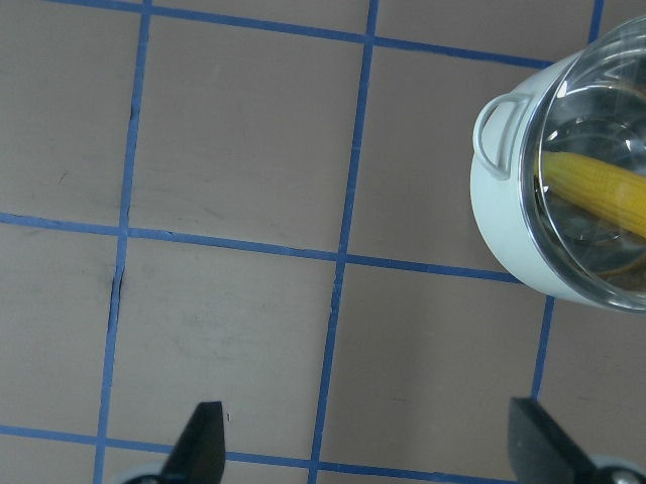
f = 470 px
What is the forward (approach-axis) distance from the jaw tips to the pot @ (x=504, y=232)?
~11.2in
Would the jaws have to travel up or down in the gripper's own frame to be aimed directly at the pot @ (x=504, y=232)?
up
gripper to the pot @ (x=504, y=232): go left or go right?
right
